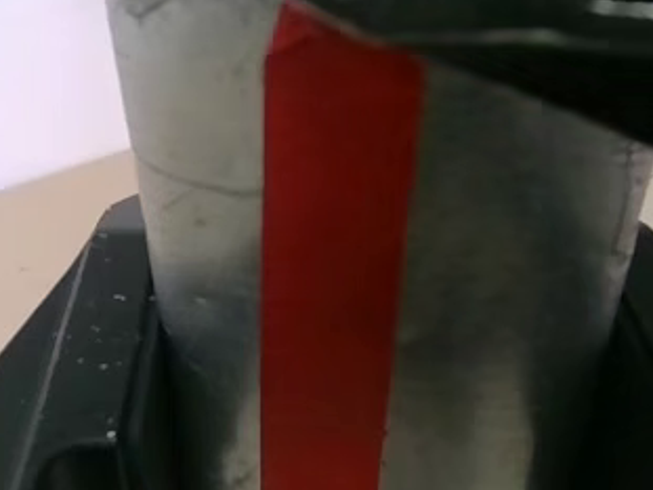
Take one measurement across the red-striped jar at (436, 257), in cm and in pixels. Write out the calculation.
Real size ≈ 3.8 cm
Opposite edges: (155, 288), (633, 236)
Size in the image = √((633 - 155)² + (288 - 236)²) = 481 px
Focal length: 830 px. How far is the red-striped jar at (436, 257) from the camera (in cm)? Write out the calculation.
Depth = focal length · real size / size in the image = 830 · 3.8 / 481 = 6.6 cm
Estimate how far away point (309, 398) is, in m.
0.06
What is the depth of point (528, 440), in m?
0.07
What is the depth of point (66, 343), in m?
0.07
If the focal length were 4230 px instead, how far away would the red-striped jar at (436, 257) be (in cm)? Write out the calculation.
Depth = focal length · real size / size in the image = 4230 · 3.8 / 481 = 33.4 cm
